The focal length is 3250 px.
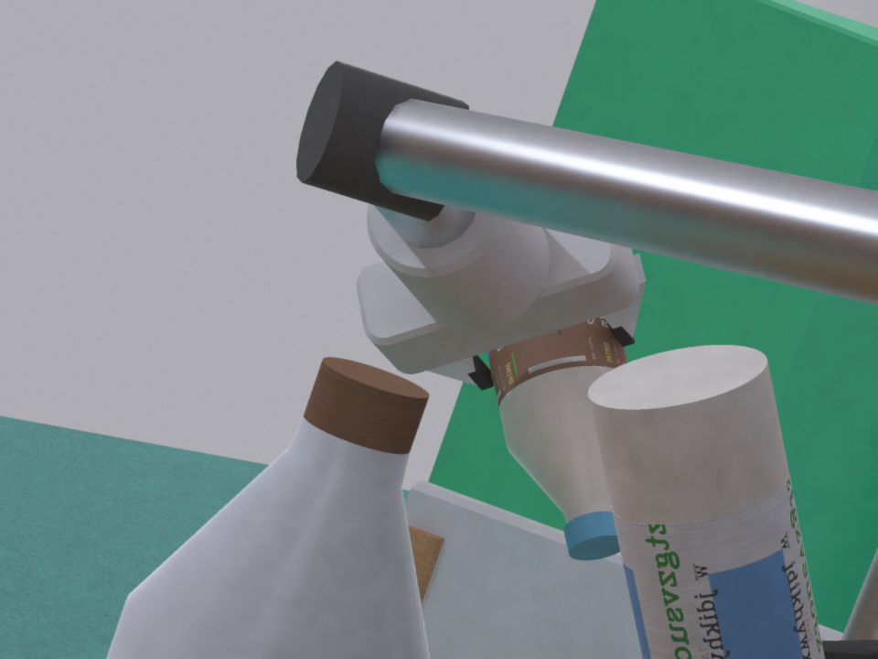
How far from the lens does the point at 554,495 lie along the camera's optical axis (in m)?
1.597

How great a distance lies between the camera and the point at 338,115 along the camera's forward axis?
1.367 m

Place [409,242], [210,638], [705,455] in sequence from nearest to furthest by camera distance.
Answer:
[210,638], [705,455], [409,242]

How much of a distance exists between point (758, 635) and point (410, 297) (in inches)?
19.64

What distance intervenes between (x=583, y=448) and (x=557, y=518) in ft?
3.632

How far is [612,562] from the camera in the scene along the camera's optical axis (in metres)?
2.249

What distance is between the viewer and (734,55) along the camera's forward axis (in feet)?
8.583

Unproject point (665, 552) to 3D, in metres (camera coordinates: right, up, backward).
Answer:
(0.074, -0.072, -1.057)

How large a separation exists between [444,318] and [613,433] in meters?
0.456

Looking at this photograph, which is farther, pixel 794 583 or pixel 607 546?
pixel 607 546

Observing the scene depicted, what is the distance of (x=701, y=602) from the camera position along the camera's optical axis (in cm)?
105.8

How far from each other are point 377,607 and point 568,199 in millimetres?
469

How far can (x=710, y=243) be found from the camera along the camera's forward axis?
48.87 inches

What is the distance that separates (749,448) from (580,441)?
0.539 m

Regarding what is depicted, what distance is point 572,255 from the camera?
151.3 centimetres

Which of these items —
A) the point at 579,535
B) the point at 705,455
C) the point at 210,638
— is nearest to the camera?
the point at 210,638

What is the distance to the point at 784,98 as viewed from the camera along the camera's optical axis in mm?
2561

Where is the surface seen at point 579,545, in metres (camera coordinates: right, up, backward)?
(0.068, -0.105, -1.582)

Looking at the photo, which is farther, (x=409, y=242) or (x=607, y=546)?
(x=607, y=546)

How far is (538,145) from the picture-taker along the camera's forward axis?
1.311 metres

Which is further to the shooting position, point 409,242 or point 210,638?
point 409,242

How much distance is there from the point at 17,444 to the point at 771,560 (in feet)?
15.576

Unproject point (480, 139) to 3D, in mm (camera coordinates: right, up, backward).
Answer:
(17, 78, -1332)
